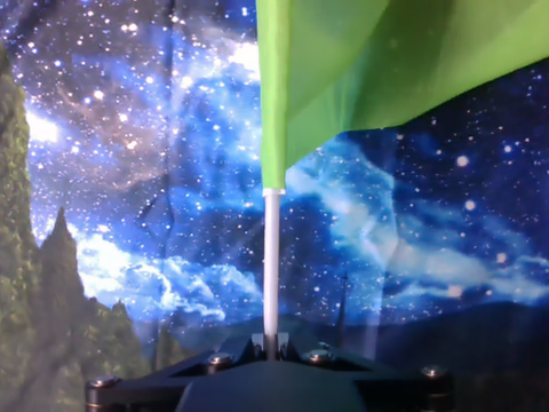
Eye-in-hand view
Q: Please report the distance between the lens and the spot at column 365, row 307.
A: As far as I can tell, the spot at column 365, row 307 is 18.3 inches from the camera.
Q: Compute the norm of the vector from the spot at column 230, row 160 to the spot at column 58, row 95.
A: Measured in 3D, the distance from the spot at column 230, row 160 to the spot at column 58, row 95 is 6.7 inches.
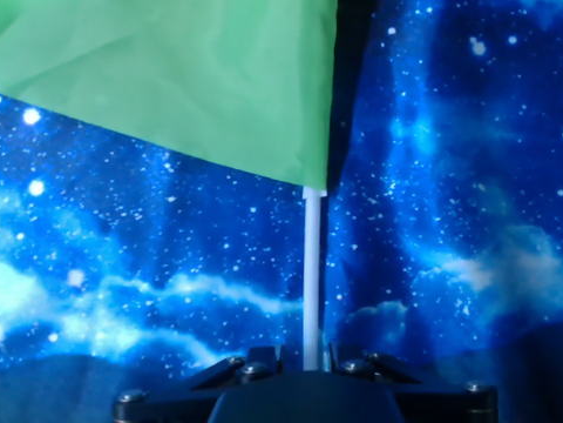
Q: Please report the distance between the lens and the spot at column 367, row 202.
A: As far as I can tell, the spot at column 367, row 202 is 10.5 inches from the camera.
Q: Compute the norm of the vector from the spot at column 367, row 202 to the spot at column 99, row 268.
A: Measured in 3D, the distance from the spot at column 367, row 202 to the spot at column 99, row 268 is 5.6 inches.
